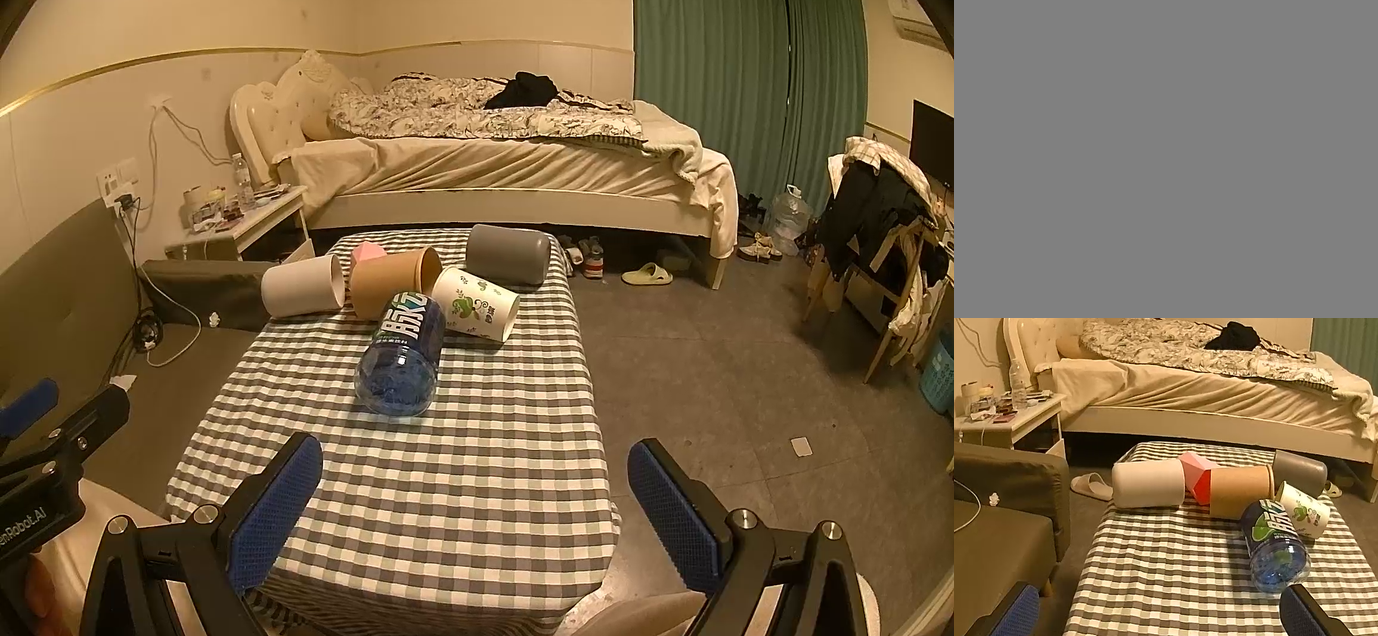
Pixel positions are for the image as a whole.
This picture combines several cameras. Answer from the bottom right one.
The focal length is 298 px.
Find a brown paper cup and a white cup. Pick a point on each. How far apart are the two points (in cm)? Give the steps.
Brown paper cup: pixel (1240, 493), depth ≈ 39.0 cm
White cup: pixel (1148, 485), depth ≈ 42.1 cm
Difference across the image ≈ 12.4 cm
Depth difference = 42.1 - 39.0 = 3.1 cm
Straight-line distance = √(difference across the image² + depth difference²) = √(12.4² + 3.1²) = 12.8 cm
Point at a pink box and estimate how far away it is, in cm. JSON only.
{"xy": [1199, 473], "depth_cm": 44.7}
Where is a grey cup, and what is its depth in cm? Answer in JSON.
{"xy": [1300, 468], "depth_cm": 47.4}
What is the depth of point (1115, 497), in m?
0.424
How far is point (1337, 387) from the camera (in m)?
1.161
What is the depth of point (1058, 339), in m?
1.562
